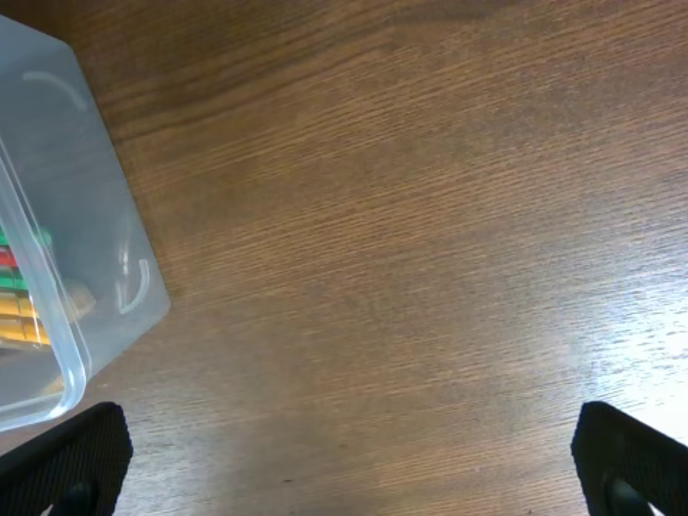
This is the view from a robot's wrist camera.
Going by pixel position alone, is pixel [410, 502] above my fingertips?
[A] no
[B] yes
A
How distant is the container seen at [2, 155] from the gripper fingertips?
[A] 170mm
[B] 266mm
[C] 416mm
A
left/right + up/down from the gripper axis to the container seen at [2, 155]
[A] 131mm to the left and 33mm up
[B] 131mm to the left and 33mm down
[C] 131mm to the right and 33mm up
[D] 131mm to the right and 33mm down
A
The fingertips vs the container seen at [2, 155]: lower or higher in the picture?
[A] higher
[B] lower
B
